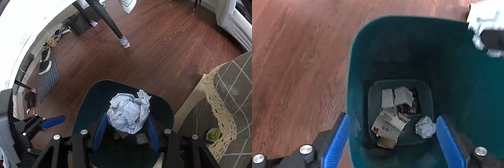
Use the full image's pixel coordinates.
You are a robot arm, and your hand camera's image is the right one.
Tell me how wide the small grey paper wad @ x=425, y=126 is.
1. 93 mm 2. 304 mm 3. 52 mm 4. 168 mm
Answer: 3
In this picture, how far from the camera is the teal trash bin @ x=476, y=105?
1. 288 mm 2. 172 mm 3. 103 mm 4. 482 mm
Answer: 1
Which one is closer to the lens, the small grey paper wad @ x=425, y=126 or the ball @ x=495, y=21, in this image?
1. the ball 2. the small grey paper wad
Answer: 1
